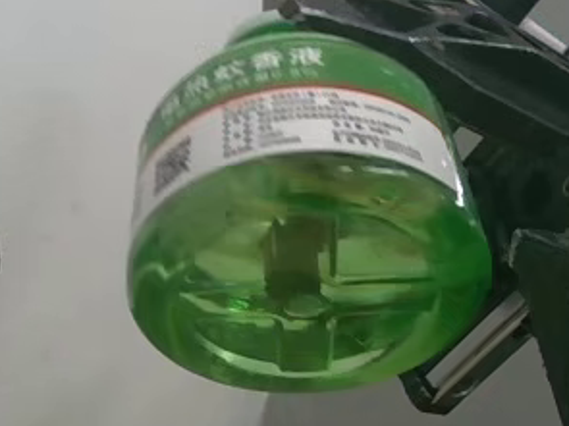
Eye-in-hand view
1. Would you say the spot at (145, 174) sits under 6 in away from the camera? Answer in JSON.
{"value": true}
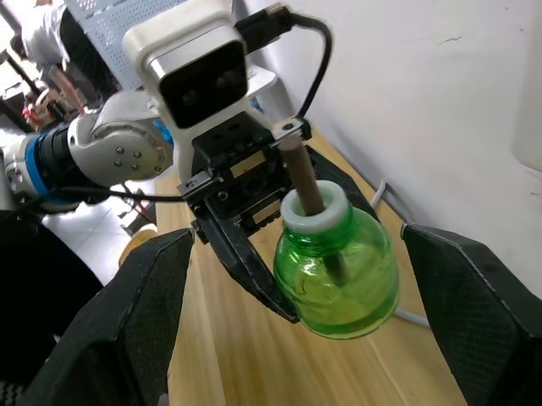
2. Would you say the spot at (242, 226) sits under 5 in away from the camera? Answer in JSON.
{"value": false}
